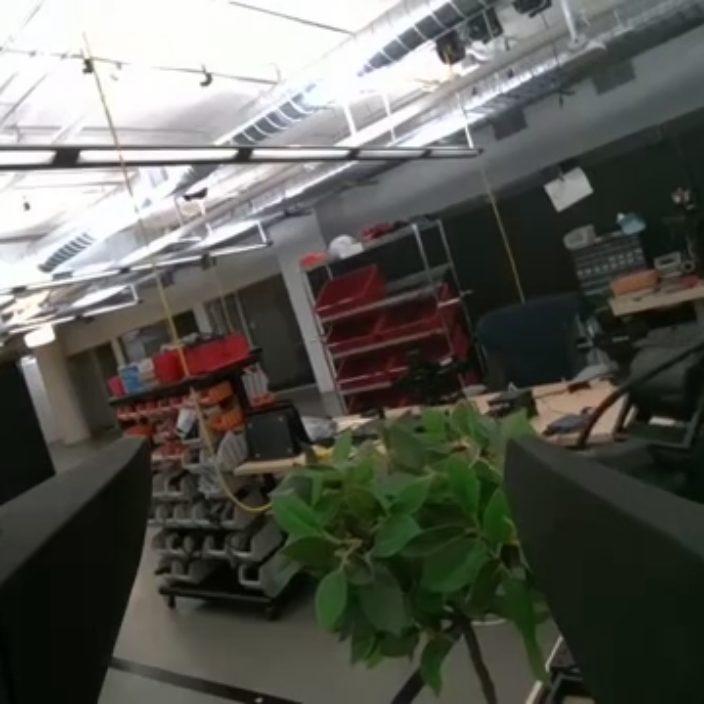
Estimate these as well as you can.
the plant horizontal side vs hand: Right.
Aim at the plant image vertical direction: Down.
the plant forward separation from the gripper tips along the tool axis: 0.23 meters.
